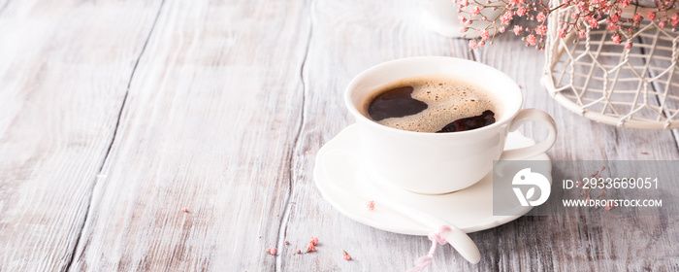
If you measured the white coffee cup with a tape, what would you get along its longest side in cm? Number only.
11.8
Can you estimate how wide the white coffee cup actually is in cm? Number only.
8.1
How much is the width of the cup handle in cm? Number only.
2.8
